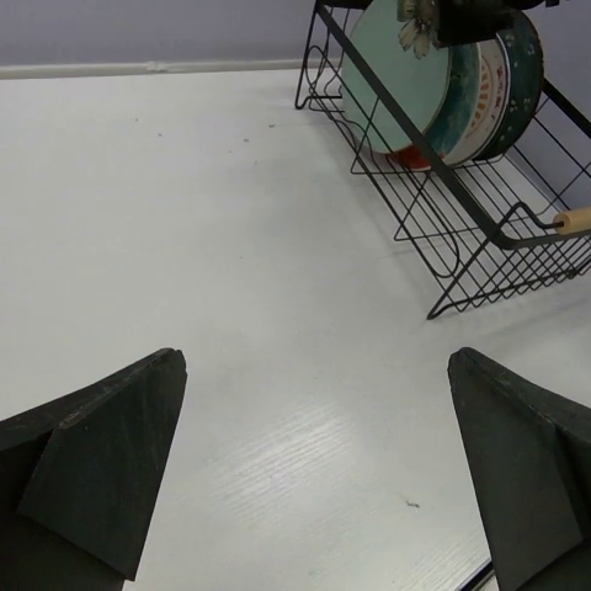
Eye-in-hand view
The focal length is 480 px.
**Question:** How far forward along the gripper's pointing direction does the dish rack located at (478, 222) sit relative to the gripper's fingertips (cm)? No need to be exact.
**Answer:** Roughly 25cm ahead of the tips.

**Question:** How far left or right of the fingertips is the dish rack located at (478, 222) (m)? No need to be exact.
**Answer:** Around 0.14m right.

